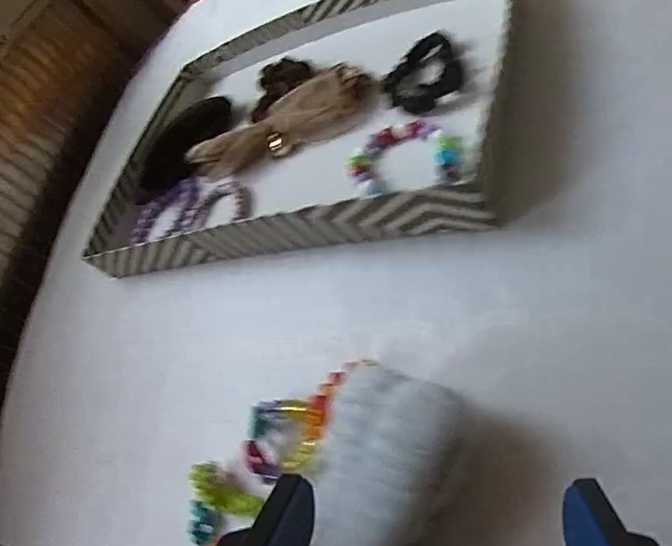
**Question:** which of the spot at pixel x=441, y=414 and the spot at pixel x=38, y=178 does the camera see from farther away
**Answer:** The spot at pixel x=38, y=178

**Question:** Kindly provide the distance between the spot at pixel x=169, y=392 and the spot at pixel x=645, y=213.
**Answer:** 276 mm

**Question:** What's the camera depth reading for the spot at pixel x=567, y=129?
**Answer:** 230 mm

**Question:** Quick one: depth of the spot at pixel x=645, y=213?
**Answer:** 187 mm

